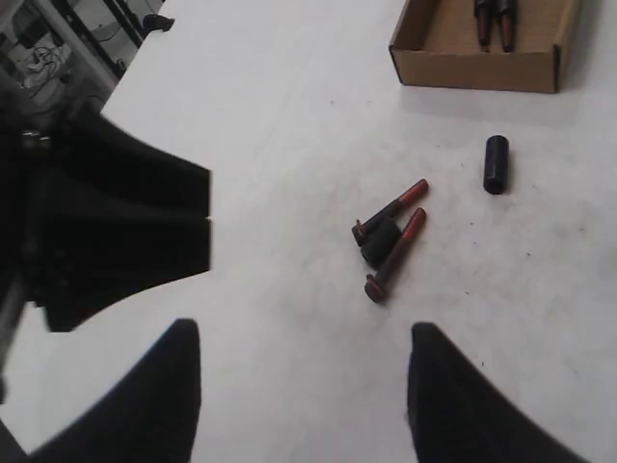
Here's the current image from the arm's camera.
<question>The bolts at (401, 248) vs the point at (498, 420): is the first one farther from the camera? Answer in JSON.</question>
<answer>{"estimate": true}</answer>
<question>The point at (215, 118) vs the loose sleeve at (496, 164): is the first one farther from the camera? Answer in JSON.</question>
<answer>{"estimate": true}</answer>
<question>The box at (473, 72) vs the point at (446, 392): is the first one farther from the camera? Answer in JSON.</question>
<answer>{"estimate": true}</answer>
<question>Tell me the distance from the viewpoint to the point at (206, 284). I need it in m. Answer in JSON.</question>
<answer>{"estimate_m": 0.432}</answer>
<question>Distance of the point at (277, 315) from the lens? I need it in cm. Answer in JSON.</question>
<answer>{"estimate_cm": 37.9}</answer>
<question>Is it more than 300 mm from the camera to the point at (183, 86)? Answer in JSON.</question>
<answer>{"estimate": true}</answer>
